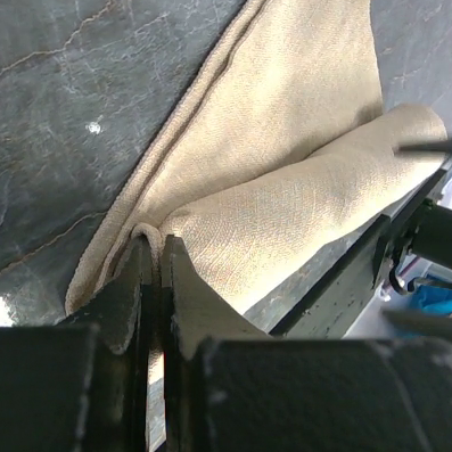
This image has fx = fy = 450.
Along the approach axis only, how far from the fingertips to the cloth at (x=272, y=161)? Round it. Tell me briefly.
Around 0.06 meters forward.

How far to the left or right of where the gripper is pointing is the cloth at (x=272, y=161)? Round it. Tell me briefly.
Roughly 0.05 meters right for the cloth at (x=272, y=161).

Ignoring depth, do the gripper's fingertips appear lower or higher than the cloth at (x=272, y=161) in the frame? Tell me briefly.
In the frame, the gripper's fingertips appear lower than the cloth at (x=272, y=161).

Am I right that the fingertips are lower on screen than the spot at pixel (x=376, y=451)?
No.

